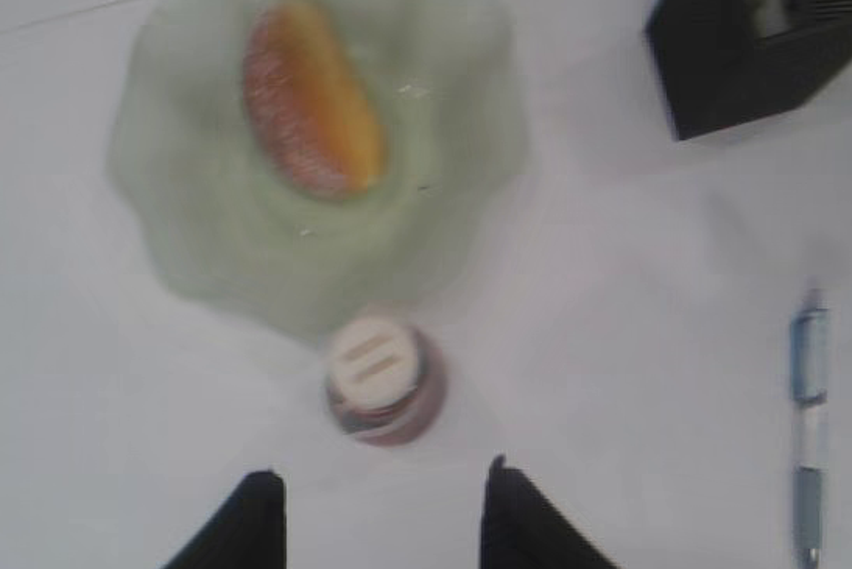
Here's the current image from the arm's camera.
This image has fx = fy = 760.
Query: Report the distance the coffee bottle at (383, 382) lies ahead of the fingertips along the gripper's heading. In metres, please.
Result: around 0.137 m
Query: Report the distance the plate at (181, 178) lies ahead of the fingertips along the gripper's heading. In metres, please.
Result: around 0.325 m
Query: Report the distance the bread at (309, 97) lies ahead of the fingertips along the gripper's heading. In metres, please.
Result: around 0.306 m
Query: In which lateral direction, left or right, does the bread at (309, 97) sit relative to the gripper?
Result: left
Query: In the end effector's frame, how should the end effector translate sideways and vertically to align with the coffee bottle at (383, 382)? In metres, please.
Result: right: 0.002 m; down: 0.040 m
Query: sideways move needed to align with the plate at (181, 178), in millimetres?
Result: left: 109 mm
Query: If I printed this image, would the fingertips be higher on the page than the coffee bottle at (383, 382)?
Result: no
